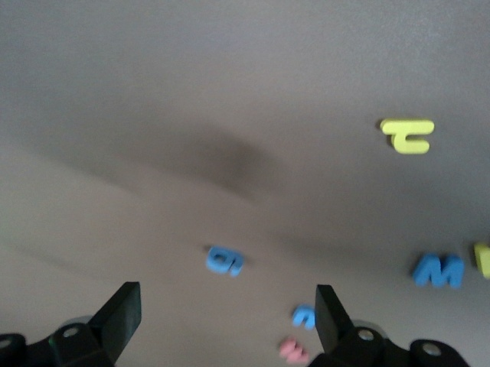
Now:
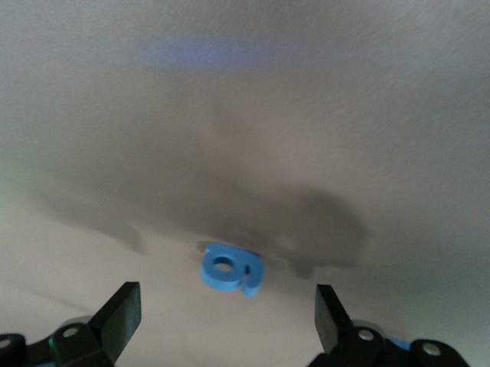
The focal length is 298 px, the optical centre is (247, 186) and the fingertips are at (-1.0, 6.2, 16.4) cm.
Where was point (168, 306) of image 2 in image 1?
[172, 287]
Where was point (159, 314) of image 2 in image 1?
[162, 293]
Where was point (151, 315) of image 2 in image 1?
[155, 295]
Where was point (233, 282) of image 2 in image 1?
[224, 268]
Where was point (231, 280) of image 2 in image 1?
[223, 267]
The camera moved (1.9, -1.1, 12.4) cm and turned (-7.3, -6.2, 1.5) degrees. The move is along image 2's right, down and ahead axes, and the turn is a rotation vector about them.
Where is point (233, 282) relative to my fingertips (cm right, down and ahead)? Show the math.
In image 1: (224, 268)
Lens distortion: small
Without the rotation = (224, 268) rotated by (7.3, 6.2, -1.5) degrees = (258, 228)
Parallax in y = 228 - 282 = -54 px
Pixels from centre = 228 - 186 = 42 px
Depth = (focal length × move down - pixels from centre × move ahead) / parallax = (298 × (-1.1) - 42 × 12.4) / (-54) = (-327.8 - 520.8) / (-54) = -848.6 / (-54) = 15.7 cm
Right of the camera = (x - centre x) × depth / focal length = (233 - 247) × 15.7 / 298 = -0.7 cm
Down from the camera = (y - centre y) × depth / focal length = (282 - 186) × 15.7 / 298 = 5.1 cm
Offset = (right, down, depth) - fingertips = (-0.7, 5.1, 15.7) - (-1.0, 6.2, 16.4) = (0.3, -1.1, -0.7) cm
Between the fingers? maybe
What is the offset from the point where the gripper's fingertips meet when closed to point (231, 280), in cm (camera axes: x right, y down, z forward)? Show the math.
In image 1: (223, 267)
Lens distortion: small
Without the rotation = (223, 267) rotated by (7.3, 6.2, -1.5) degrees = (257, 227)
Parallax in y = 227 - 280 = -53 px
Pixels from centre = 227 - 186 = 41 px
Depth = (focal length × move down - pixels from centre × move ahead) / parallax = (298 × (-1.1) - 41 × 12.4) / (-53) = (-327.8 - 508.4) / (-53) = -836.2 / (-53) = 15.8 cm
Right of the camera = (x - centre x) × depth / focal length = (231 - 247) × 15.8 / 298 = -0.8 cm
Down from the camera = (y - centre y) × depth / focal length = (280 - 186) × 15.8 / 298 = 5.0 cm
Offset = (right, down, depth) - fingertips = (-0.8, 5.0, 15.8) - (-1.0, 6.2, 16.4) = (0.2, -1.2, -0.6) cm
Between the fingers? maybe
